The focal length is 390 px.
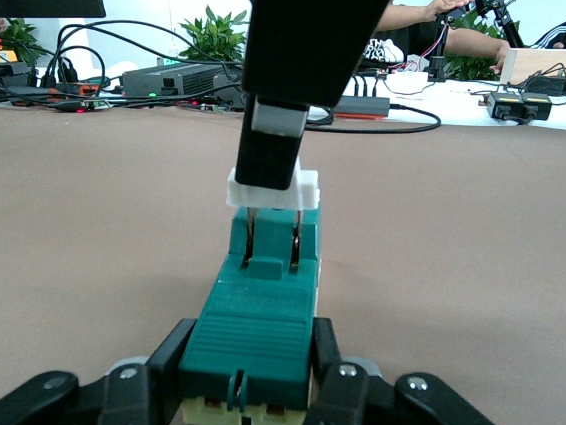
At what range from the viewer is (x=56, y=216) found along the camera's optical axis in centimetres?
29.0

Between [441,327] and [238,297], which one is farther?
[441,327]

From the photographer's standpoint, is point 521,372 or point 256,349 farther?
point 521,372

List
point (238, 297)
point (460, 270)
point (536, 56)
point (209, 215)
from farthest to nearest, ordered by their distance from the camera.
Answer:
point (536, 56), point (209, 215), point (460, 270), point (238, 297)

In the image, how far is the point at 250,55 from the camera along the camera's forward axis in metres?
0.12

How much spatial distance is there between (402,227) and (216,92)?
47.7cm

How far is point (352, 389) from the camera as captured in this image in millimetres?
108

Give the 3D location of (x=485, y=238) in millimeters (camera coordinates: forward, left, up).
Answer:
(265, -140, -18)

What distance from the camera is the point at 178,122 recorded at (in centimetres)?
56.8

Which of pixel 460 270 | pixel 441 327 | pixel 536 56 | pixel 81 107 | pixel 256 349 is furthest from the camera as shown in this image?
pixel 536 56

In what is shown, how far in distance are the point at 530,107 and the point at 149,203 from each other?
2.106 ft

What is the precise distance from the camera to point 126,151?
0.44 meters

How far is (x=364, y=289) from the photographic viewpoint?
8.39 inches

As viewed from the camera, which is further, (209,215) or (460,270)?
(209,215)

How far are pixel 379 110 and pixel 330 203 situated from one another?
0.36 meters

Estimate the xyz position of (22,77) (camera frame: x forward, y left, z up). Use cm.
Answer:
(83.7, 56.7, 29.4)

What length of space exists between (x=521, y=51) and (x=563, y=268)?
1.02 meters

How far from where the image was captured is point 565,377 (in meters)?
0.16

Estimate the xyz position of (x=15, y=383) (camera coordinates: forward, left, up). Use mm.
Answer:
(155, 107, -69)

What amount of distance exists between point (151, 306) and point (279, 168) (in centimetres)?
10.2

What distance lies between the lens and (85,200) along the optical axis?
317mm

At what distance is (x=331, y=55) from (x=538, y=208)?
276mm

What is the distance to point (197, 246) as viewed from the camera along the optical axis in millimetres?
254
